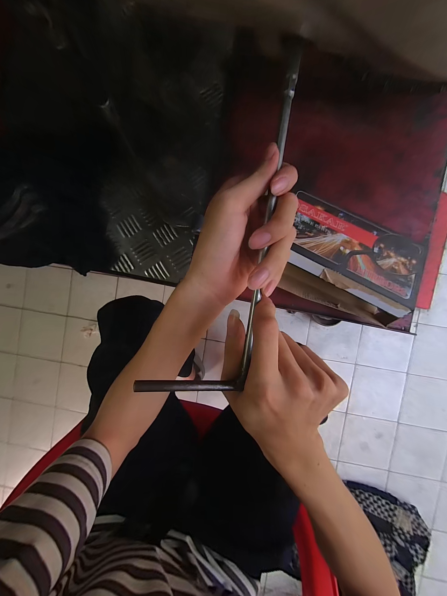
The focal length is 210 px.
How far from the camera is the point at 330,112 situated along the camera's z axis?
0.339 m

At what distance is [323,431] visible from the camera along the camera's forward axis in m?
0.860

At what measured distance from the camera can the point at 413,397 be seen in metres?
0.833

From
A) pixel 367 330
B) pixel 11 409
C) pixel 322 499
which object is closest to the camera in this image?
pixel 322 499

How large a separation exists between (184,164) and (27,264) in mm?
323

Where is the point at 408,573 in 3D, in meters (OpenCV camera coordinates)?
(0.732, 1.093, 0.822)

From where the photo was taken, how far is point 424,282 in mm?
829

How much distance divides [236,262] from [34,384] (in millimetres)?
1196

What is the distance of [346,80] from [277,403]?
1.514 ft

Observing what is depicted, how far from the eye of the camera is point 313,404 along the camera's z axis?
14.4 cm

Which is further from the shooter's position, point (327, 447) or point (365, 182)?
point (327, 447)

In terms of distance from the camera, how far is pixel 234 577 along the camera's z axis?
1.065 feet

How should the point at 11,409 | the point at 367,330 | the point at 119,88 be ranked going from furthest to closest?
1. the point at 11,409
2. the point at 367,330
3. the point at 119,88

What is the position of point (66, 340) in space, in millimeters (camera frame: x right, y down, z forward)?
(-686, 184, 905)

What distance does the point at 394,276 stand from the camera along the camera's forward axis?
283 mm

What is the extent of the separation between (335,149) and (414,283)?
250mm

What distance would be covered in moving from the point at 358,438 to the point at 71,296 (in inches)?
52.58

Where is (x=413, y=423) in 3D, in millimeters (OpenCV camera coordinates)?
(770, 510, 840)

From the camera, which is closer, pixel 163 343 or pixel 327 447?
pixel 163 343

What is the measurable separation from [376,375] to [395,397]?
0.122 m

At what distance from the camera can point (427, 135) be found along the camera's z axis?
347 millimetres

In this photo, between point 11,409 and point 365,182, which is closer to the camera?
point 365,182

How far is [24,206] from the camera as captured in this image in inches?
13.05
